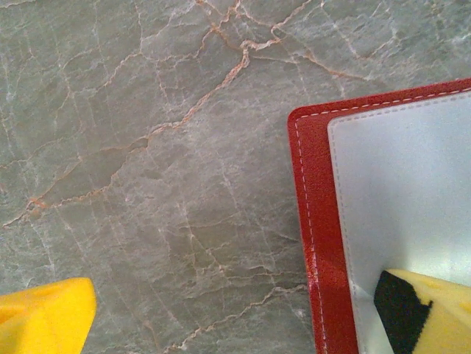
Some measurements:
Q: How far should you strafe to line up with the red card holder at x=327, y=279?
(A) 3.2 cm to the right
(B) 3.2 cm to the left
A: (A) 3.2 cm to the right
Q: How far should you strafe to line up with the wallet at x=381, y=161?
(A) 4.8 cm to the right
(B) 4.8 cm to the left
A: (A) 4.8 cm to the right
Q: Robot, how far forward along the gripper's pointing direction is the red card holder at x=327, y=279 from your fingertips, in cm?
A: 0.7 cm
Q: What's the range from the camera to the wallet at x=381, y=161?
(A) 9.5 cm
(B) 21.0 cm
(C) 4.3 cm
A: (A) 9.5 cm
Q: In its own camera frame, must the tool tip rise or drop to point straight at the wallet at x=381, y=161?
(A) down
(B) up
A: (B) up
